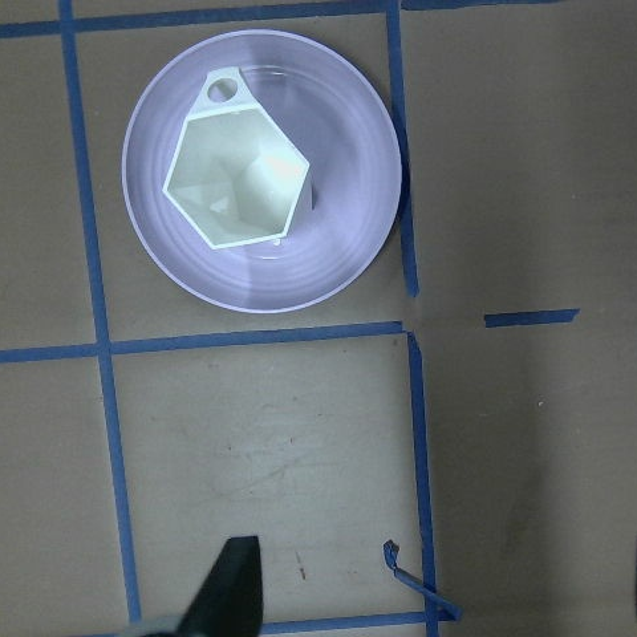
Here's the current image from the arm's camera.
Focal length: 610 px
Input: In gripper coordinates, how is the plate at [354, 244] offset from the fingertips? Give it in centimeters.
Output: left 5.0, then up 8.2, then forward 31.2
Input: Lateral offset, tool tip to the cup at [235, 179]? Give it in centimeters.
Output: left 13.6
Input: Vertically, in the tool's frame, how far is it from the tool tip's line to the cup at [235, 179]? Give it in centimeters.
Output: up 12.9
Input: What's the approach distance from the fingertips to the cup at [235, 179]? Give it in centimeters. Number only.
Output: 30.3
